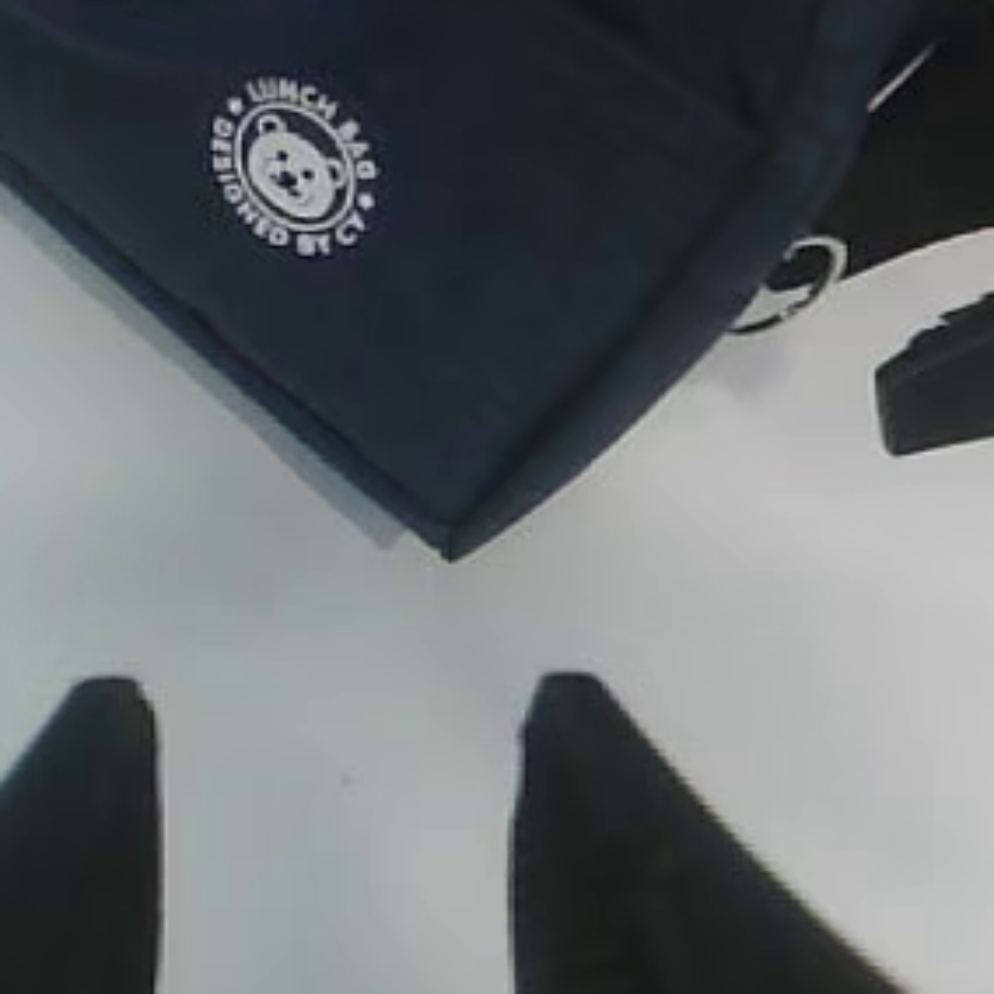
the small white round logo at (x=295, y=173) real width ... 1.3 inches.
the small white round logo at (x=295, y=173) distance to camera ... 11.8 inches.
